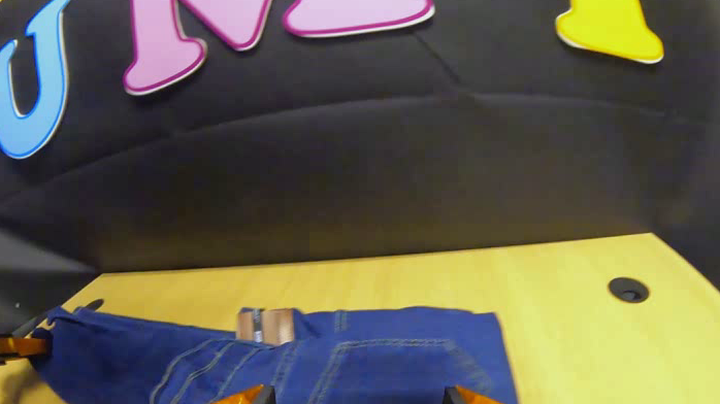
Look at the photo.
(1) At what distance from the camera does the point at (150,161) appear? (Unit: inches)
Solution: Its depth is about 16.1 inches.
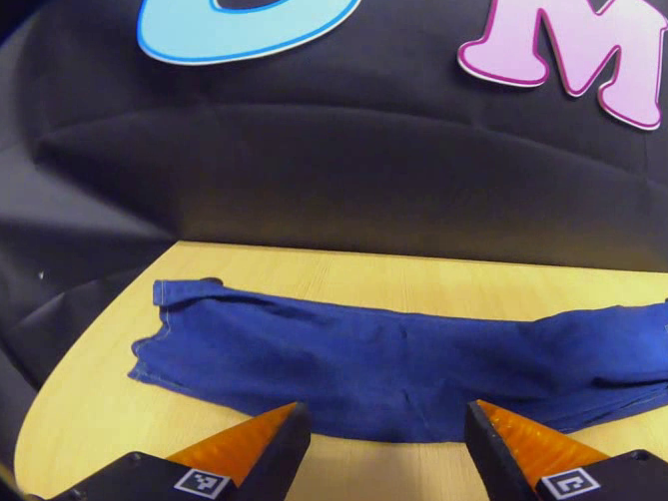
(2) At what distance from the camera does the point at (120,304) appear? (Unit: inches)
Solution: Its depth is about 16.5 inches.
